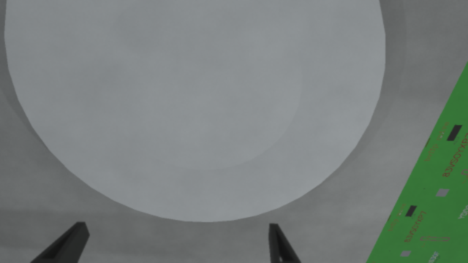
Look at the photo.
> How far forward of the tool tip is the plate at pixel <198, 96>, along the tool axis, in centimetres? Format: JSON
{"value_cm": 12.7}
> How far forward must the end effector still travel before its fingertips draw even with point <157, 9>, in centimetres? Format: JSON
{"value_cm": 12.5}
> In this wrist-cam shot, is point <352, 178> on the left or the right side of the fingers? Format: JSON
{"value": "right"}
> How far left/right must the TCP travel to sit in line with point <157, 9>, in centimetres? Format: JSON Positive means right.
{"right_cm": -2.9}
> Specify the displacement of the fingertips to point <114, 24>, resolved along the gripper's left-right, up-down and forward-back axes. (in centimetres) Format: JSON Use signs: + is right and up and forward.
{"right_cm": -5.9, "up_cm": 5.3, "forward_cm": 12.4}
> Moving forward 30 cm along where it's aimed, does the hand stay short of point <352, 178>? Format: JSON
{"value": false}
